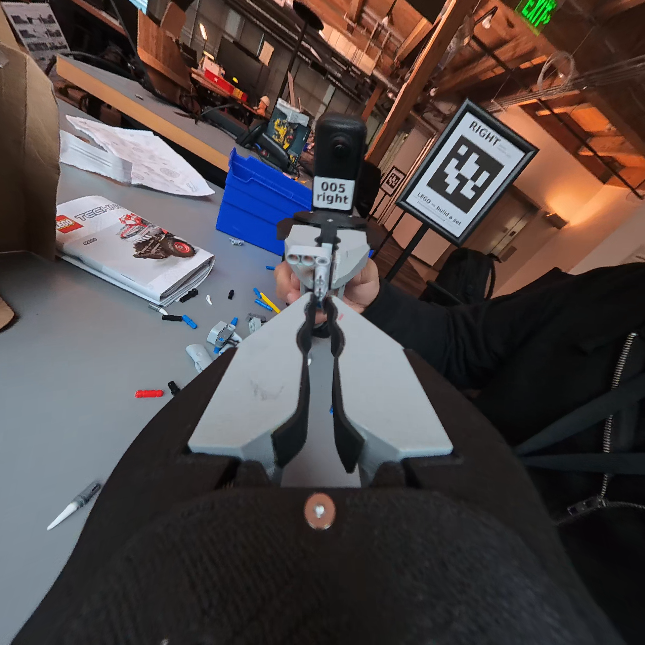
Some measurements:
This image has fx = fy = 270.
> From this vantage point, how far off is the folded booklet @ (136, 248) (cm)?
26.6cm
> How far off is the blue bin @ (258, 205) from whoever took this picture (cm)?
43.2cm
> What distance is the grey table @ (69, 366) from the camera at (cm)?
17.6cm
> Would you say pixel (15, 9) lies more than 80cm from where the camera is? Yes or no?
Yes
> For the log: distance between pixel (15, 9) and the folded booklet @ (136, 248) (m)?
3.371m
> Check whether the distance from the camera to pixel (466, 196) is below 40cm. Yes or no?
No
